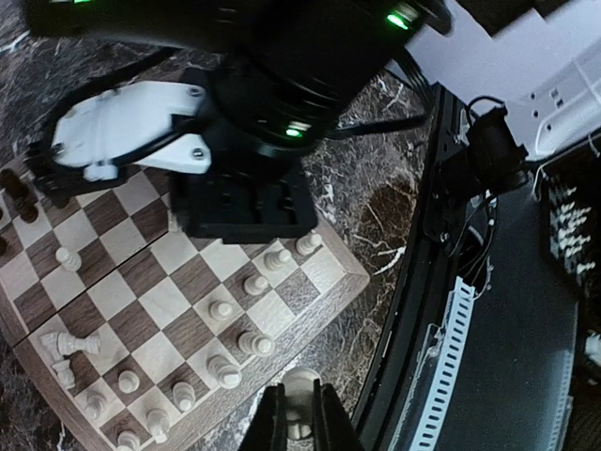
**Question:** Straight-line distance, pixel (369, 275) to pixel (506, 343)?
[A] 0.191 meters
[B] 0.271 meters
[C] 0.135 meters
[D] 0.095 meters
**Answer:** B

**Question:** Straight-line distance, pixel (59, 85) to pixel (459, 54)?
[A] 0.573 meters
[B] 0.375 meters
[C] 1.339 meters
[D] 0.876 meters
**Answer:** A

**Question:** Straight-line distance, pixel (509, 342) to pixel (252, 177)?
[A] 0.236 meters
[B] 0.444 meters
[C] 0.125 meters
**Answer:** B

**Question:** Quick one: depth of pixel (252, 177)?
[A] 0.211 meters
[B] 0.102 meters
[C] 0.147 meters
[D] 0.303 meters
**Answer:** C

